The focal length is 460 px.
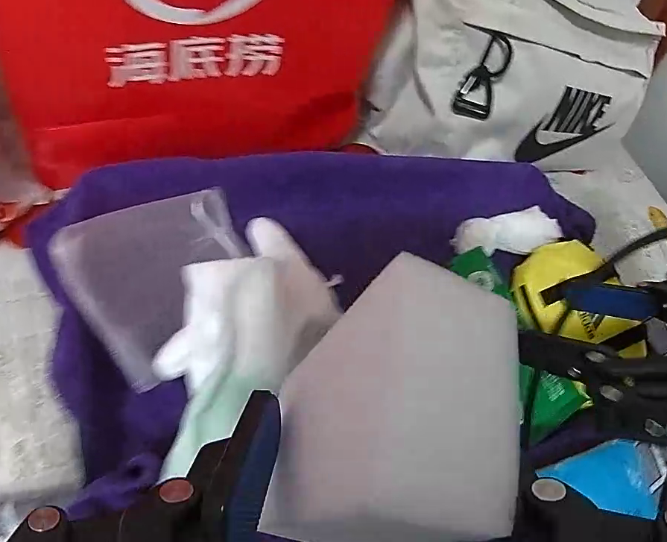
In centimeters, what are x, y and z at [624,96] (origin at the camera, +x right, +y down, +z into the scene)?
(27.8, -17.3, 35.5)

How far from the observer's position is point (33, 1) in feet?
0.52

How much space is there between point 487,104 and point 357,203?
120 mm

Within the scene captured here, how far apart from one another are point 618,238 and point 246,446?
1.356 ft

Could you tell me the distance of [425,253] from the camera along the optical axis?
11.52 inches

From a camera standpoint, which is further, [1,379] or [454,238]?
[454,238]

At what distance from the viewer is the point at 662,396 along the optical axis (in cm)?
13.9

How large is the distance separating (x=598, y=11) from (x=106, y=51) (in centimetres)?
37.8

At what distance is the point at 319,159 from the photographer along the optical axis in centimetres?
28.0

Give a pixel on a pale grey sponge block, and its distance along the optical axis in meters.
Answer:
(405,402), 0.077 meters

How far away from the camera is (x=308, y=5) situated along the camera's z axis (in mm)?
219

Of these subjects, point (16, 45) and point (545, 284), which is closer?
point (16, 45)

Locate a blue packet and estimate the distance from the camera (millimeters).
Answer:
(614, 476), 177 millimeters

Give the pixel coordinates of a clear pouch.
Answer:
(144, 269)

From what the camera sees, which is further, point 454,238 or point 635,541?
point 454,238

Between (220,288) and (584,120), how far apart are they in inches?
13.22

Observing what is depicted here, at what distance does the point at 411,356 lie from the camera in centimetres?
8.2

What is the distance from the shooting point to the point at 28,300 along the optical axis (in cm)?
22.3

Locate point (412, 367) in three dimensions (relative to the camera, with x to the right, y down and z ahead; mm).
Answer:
(14, 18, 81)

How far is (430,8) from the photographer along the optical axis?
0.27m

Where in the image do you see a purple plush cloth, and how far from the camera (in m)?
(362, 192), 0.296 m
